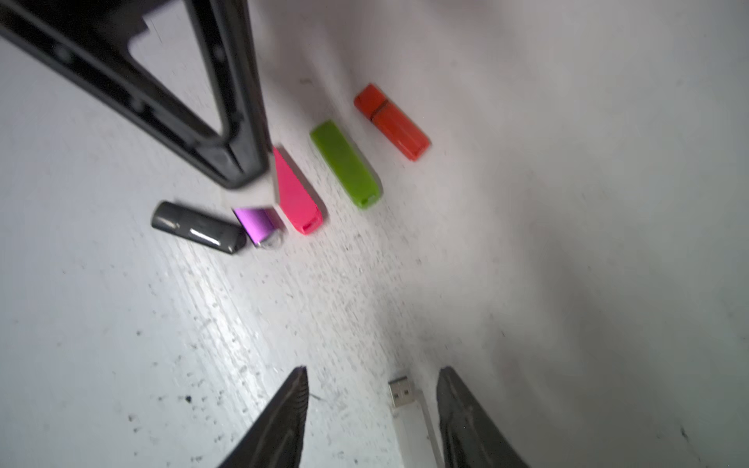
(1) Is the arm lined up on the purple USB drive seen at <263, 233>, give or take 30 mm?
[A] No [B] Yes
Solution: A
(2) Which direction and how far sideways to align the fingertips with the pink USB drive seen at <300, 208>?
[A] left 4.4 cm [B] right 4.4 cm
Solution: A
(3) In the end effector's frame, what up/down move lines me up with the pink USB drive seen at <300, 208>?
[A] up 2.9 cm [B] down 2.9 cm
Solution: A
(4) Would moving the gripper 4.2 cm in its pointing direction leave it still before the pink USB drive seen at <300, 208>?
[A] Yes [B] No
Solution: A
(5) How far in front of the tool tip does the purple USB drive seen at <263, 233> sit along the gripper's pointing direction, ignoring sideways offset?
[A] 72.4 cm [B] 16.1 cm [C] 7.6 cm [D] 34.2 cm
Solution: C
